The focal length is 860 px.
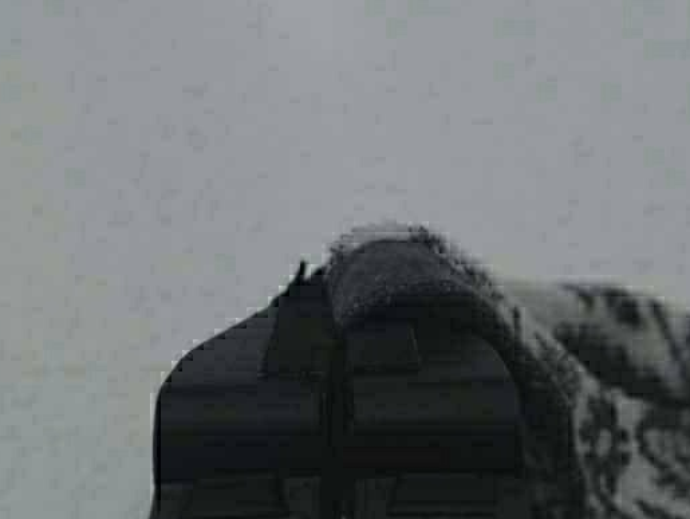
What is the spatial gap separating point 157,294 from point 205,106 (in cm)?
12.1

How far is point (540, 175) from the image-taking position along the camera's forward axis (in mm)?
361

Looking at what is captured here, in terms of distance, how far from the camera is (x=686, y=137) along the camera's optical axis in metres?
0.364

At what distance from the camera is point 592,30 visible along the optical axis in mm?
427

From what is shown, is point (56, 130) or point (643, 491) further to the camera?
point (56, 130)

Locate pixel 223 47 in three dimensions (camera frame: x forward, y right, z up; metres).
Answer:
(0.462, -0.065, 0.113)

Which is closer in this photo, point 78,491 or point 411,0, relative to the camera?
point 78,491

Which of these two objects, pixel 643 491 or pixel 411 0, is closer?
pixel 643 491

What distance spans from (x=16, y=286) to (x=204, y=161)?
0.319ft

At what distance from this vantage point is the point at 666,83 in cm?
39.0

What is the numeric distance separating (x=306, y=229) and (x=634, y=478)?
160 millimetres

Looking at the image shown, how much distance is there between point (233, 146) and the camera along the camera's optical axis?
1.317ft

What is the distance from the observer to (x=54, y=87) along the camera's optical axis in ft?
1.500

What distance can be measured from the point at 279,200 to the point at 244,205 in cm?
1.5

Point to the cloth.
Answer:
(611, 401)

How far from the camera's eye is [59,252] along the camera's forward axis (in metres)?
0.369

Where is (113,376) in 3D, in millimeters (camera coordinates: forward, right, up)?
(319, -84, -42)

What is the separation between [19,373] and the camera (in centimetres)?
32.6
